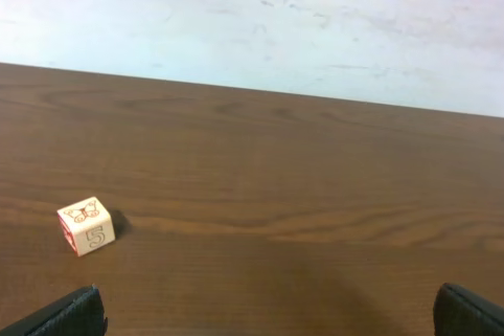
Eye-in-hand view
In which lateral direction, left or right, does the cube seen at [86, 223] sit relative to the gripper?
Left
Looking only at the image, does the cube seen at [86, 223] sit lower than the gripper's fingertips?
No
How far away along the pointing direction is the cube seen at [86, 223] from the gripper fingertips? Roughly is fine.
6 in
